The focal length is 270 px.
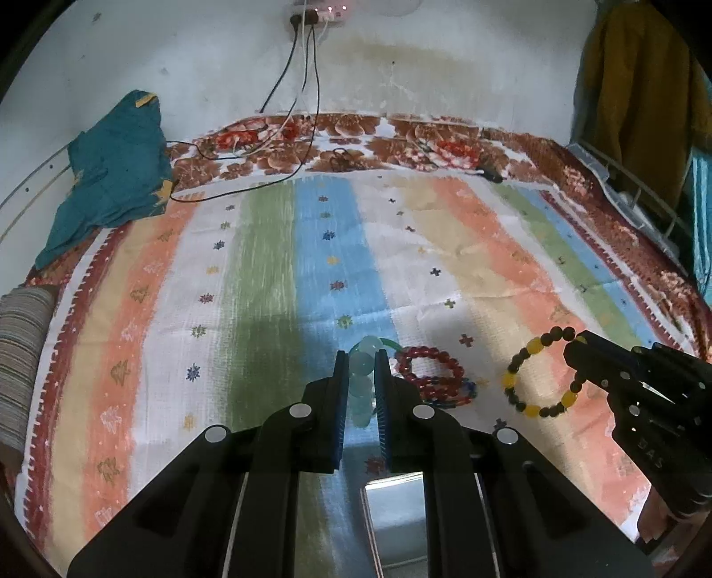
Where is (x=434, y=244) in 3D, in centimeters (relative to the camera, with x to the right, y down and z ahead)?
(12.3, -8.2, 44.2)

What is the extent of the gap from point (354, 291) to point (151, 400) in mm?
296

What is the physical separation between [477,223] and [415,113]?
0.56m

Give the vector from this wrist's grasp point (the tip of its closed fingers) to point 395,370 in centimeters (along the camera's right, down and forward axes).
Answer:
(3.8, 4.9, 15.8)

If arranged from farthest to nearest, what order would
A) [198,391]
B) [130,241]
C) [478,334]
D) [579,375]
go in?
[130,241], [478,334], [198,391], [579,375]

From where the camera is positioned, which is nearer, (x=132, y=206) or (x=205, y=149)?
(x=132, y=206)

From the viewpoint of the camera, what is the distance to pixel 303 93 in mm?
682

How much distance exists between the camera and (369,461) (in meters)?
0.23

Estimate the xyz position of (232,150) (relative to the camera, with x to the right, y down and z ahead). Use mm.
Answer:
(-369, -413, 651)

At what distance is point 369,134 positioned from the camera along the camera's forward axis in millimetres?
727

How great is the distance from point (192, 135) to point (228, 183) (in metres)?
0.39

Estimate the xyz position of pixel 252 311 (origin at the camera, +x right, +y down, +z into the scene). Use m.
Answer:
(-0.139, 0.023, 0.331)

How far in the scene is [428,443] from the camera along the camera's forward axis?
69mm

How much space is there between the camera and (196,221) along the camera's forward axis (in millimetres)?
455

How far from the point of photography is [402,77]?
67.8cm

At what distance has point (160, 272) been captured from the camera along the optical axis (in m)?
0.36

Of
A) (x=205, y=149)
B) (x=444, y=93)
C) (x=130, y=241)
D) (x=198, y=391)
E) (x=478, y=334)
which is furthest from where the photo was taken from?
(x=444, y=93)

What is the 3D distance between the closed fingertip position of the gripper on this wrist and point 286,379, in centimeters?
17.6

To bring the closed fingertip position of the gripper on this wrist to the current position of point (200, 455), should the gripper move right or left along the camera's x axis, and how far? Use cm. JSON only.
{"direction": "left", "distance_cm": 4.2}

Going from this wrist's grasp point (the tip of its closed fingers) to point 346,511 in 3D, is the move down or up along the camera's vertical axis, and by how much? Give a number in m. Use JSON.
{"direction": "down", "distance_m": 0.160}

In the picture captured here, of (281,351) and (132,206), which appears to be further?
(132,206)

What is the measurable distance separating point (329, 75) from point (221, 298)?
29.76 inches

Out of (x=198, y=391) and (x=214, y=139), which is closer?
(x=198, y=391)

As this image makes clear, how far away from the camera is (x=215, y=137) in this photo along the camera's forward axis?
0.67 m

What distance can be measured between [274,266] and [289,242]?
0.06 meters

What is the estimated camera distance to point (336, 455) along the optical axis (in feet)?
0.22

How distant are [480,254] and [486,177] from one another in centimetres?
38.3
